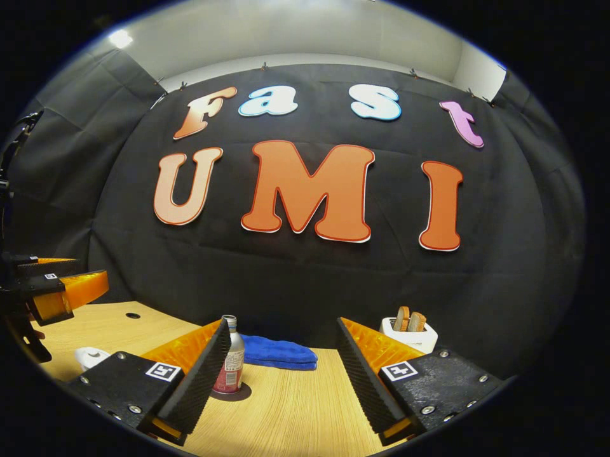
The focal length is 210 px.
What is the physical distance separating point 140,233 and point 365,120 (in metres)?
0.997

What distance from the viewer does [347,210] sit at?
0.550m

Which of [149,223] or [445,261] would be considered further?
[149,223]

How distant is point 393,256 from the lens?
52.1cm

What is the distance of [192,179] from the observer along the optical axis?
642 mm

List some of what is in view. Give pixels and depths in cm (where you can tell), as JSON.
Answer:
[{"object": "dark coaster", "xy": [240, 395]}, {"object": "folded blue cloth", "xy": [279, 353], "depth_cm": 46.7}]

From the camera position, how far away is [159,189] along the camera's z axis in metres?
0.655

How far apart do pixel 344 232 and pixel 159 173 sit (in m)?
0.778

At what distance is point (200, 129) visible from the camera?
70.1 centimetres

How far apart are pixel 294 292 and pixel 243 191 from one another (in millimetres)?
376

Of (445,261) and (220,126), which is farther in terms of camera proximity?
(220,126)

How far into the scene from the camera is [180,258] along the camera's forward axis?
591 mm

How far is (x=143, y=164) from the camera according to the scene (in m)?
0.705

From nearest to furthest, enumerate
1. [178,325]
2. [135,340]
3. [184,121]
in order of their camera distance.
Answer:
1. [135,340]
2. [178,325]
3. [184,121]

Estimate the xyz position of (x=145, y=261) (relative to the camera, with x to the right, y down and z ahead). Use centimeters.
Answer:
(-61.4, 14.6, 60.4)

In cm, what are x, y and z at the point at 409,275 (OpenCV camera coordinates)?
(29.8, 14.5, 50.8)

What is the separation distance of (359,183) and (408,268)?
305 mm

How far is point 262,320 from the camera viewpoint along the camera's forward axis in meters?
0.539
